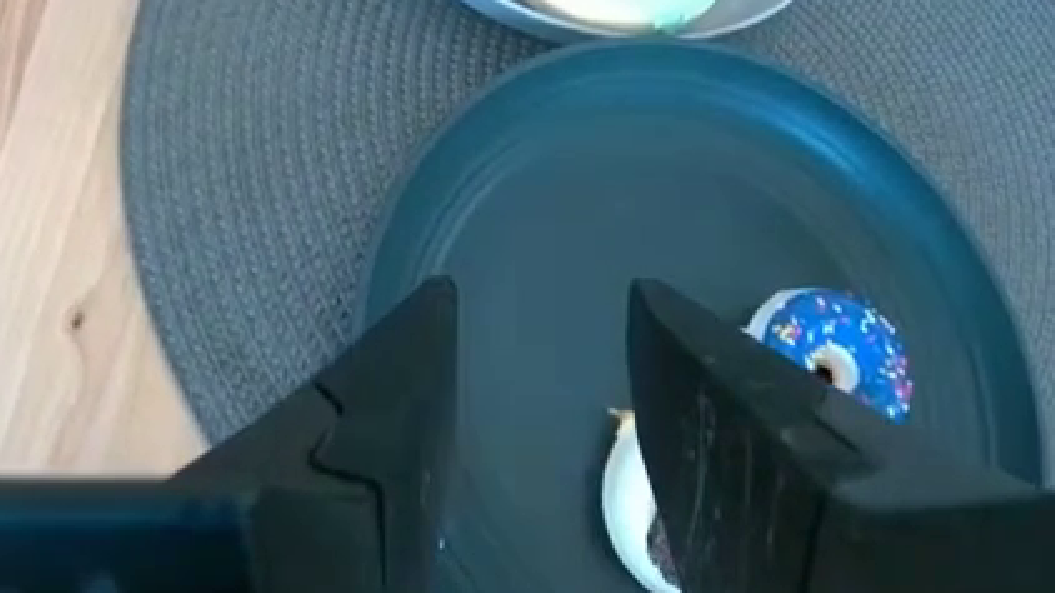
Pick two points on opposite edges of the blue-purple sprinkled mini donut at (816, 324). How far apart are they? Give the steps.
True size ≈ 4.4 cm
Edges: (773, 298), (910, 381)
Apparent size = √((910 − 773)² + (381 − 298)²) = 160 px
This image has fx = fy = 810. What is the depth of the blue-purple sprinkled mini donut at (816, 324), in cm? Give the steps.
Depth = focal length × true size ÷ apparent size = 810 × 4.4 ÷ 160 = 22.3 cm
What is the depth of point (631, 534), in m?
0.20
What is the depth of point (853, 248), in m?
0.26
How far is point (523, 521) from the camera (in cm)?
20.8
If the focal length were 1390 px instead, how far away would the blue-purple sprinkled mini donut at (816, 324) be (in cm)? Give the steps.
Depth = focal length × true size ÷ apparent size = 1390 × 4.4 ÷ 160 = 38.2 cm
